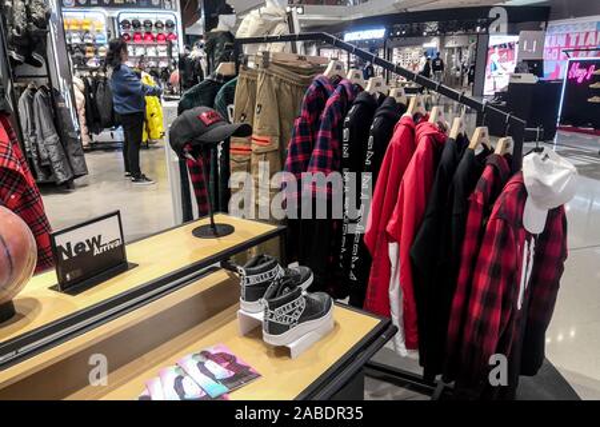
depth from camera for the graphic print card at column 224, row 367
A rough figure will do.
It's about 176 cm away.
Range to the black baseball cap at column 203, row 128? A rough figure will do.
That's 202 cm.
how far the black and white sneaker at column 266, row 278 from the white baseball cap at column 546, row 187
A rough figure will do.
Just about 88 cm.
